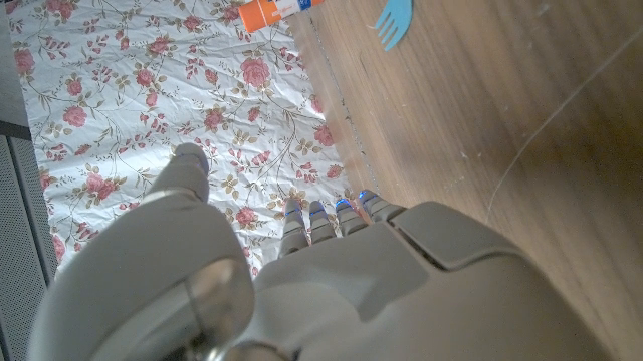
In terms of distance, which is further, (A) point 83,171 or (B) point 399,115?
(A) point 83,171

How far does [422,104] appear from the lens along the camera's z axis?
6.35 inches

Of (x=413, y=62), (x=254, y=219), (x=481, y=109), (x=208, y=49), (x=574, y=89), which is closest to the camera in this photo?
(x=574, y=89)

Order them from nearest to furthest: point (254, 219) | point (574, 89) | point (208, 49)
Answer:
point (574, 89) < point (254, 219) < point (208, 49)

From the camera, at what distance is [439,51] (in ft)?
0.416

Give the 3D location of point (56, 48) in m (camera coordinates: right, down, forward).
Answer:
(-0.799, -0.388, 0.694)

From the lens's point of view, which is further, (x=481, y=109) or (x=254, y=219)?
(x=254, y=219)

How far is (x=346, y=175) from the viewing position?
2.065ft

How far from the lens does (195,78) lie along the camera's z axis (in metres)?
0.663

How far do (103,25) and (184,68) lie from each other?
303 mm

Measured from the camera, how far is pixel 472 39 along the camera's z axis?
10.4 cm

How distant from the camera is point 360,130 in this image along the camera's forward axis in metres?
0.338

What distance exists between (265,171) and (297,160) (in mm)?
93

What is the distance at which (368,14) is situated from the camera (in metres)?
0.189

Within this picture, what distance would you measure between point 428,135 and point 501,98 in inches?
2.66

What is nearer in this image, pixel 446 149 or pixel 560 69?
pixel 560 69

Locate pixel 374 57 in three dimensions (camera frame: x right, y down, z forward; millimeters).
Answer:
(53, -108, 206)

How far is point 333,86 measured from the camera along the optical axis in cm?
39.9

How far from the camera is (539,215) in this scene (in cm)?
10.4

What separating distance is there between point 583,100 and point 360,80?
0.212 m

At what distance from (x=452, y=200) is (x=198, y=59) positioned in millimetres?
761

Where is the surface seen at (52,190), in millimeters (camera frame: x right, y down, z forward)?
(-759, 12, 648)

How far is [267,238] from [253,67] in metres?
0.456
